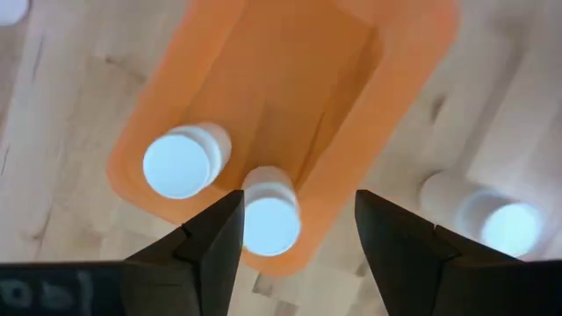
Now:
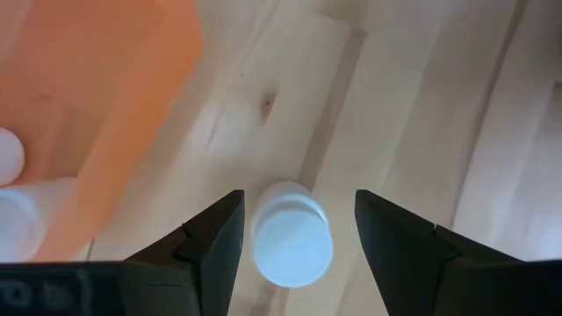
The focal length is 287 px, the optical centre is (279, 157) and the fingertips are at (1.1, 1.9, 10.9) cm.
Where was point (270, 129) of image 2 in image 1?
[437, 129]
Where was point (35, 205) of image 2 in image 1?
[295, 196]
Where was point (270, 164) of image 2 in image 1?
[433, 158]
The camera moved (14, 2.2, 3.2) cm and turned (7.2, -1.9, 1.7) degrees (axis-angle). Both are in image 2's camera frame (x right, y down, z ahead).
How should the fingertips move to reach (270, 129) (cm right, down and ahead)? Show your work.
Same point in image 1: (437, 129)
Lens distortion: small
With the camera's turn undone = (437, 129) rotated by (-7.2, 1.9, -1.7) degrees = (448, 160)
Parallax in x = 448 − 270 = 178 px
Pixels from centre = 448 − 279 = 169 px
Depth = (focal length × move right − pixels from centre × move ahead) ÷ parallax = (287 × 14 − 169 × 3.2) ÷ 178 = (4018 − 540.8) ÷ 178 = 3477.2 ÷ 178 = 19.5 cm
Right of the camera = (x − centre x) × depth ÷ focal length = (270 − 279) × 19.5 ÷ 287 = -0.6 cm
Down from the camera = (y − centre y) × depth ÷ focal length = (129 − 157) × 19.5 ÷ 287 = -1.9 cm
Offset = (right, down, depth) − fingertips = (-0.6, -1.9, 19.5) − (1.1, 1.9, 10.9) = (-1.7, -3.8, 8.6) cm
Between the fingers? no
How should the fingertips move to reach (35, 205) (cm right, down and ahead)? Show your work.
Same point in image 1: (295, 196)
Lens distortion: small
With the camera's turn undone = (295, 196) rotated by (-7.2, 1.9, -1.7) degrees = (307, 233)
Parallax in x = 307 − 35 = 272 px
Pixels from centre = 307 − 279 = 28 px
Depth = (focal length × move right − pixels from centre × move ahead) ÷ parallax = (287 × 14 − 28 × 3.2) ÷ 272 = (4018 − 89.6) ÷ 272 = 3928.4 ÷ 272 = 14.4 cm
Right of the camera ≈ -12.4 cm
Down from the camera ≈ 2.4 cm
Offset = (right, down, depth) − fingertips = (-12.4, 2.4, 14.4) − (1.1, 1.9, 10.9) = (-13.5, 0.5, 3.5) cm
Between the fingers? no
